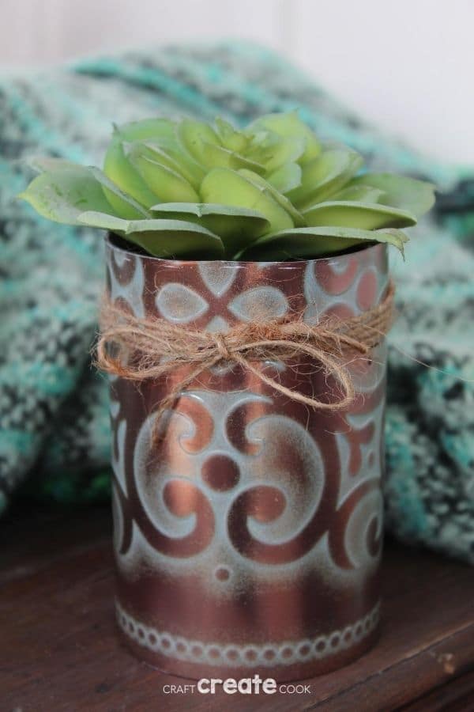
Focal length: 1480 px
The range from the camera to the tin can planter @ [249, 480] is 39.1 centimetres.
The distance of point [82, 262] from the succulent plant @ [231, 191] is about 13.6 centimetres.
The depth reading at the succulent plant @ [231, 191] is 38.5 centimetres.
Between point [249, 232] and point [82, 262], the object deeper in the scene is point [82, 262].
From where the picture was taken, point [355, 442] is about 40.2 centimetres away.
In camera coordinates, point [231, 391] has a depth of 38.6 centimetres.
